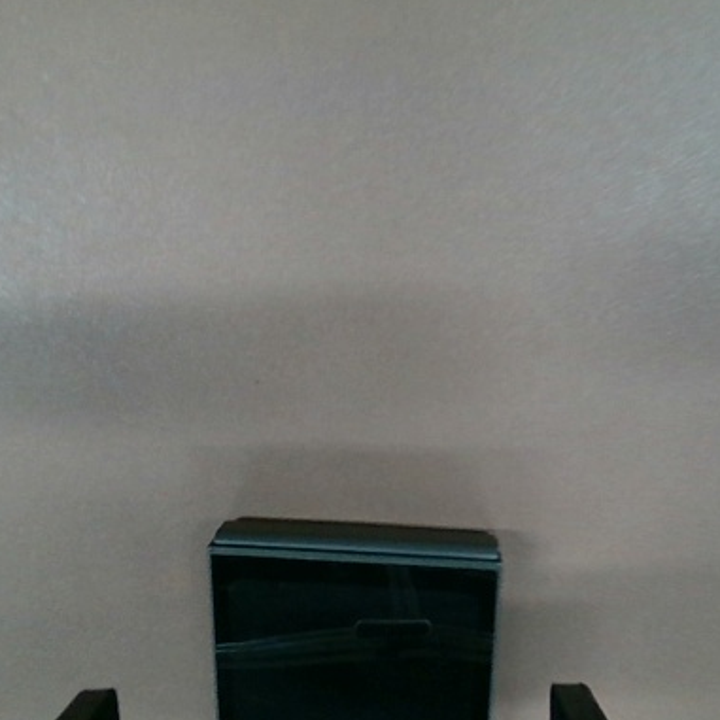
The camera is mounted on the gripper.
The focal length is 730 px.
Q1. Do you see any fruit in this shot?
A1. No, there's no fruit in view.

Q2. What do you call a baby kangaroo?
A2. A baby kangaroo is called a joey.

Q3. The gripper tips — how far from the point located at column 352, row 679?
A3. About 18 millimeters.

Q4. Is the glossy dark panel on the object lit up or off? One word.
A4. Off

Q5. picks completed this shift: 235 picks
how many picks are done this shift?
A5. 235 picks have been completed this shift.

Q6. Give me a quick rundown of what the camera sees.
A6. A plain grey-beige surface with soft shadows fills most of the view. A dark, boxy object with a glossy black face and a grey rim sits at the bottom centre, cut off by the frame. Two black gripper tips show at the lower left and lower right.

